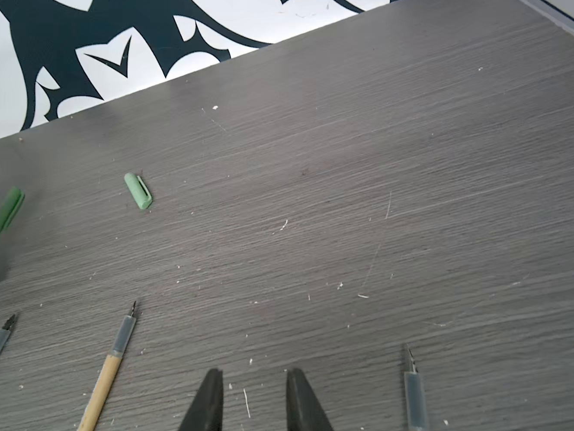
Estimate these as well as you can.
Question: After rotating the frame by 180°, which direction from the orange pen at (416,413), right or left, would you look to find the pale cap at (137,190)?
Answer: right

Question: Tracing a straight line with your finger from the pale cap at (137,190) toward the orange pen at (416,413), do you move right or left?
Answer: right

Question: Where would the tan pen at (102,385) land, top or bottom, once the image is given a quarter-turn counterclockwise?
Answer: bottom

